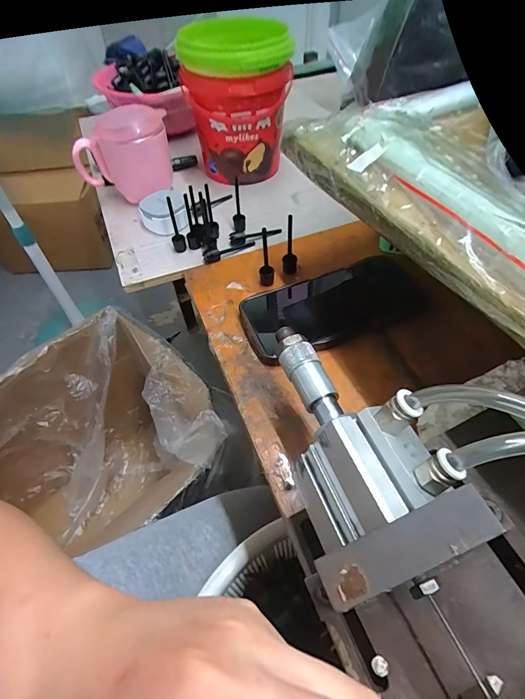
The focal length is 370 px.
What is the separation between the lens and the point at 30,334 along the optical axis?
4.552ft

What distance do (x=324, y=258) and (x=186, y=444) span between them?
37.4 cm

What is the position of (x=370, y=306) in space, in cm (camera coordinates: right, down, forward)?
(9.8, -3.9, 33.9)

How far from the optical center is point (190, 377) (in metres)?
0.650

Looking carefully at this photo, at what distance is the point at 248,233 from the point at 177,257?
8.7cm

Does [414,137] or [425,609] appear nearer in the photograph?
[425,609]

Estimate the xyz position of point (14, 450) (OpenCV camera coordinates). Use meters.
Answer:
(-0.516, 0.211, 0.781)

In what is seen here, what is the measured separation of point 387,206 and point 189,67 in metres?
0.343

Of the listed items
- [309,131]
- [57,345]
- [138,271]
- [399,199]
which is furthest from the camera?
[57,345]

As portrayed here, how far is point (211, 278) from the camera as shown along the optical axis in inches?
15.41

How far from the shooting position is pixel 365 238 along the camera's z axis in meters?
0.423

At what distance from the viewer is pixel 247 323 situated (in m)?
0.337

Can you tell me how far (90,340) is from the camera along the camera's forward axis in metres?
0.725

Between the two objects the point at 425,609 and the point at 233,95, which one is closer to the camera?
the point at 425,609

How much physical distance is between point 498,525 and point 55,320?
4.888 ft

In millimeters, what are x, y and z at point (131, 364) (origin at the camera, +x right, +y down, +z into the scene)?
(-297, 33, 849)

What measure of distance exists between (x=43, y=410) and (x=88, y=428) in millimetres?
105

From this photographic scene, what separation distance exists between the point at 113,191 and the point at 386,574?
529 mm

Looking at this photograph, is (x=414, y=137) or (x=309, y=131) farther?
(x=309, y=131)

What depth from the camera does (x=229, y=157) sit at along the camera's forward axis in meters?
0.477

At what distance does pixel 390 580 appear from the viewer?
5.52 inches

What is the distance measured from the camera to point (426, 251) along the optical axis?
0.677 feet

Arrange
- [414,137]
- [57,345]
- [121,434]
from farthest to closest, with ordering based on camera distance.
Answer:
[121,434]
[57,345]
[414,137]
